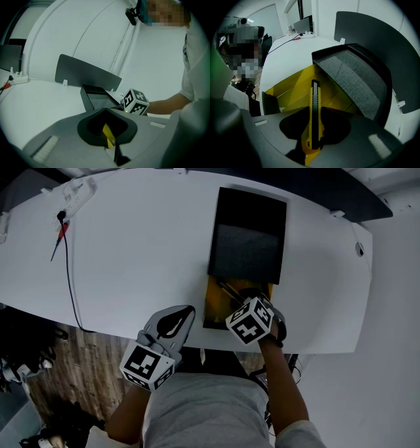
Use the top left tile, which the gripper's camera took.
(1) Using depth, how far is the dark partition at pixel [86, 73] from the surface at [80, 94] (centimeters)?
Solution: Close to 19.9 cm.
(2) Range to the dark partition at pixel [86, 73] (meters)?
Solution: Estimated at 0.443 m.
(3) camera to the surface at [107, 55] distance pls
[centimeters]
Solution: It's about 61.7 cm away.
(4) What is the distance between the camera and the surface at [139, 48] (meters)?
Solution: The depth is 0.786 m.
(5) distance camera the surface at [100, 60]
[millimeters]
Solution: The surface at [100, 60] sits about 601 mm away.
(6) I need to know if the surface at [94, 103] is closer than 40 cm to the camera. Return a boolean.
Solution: True
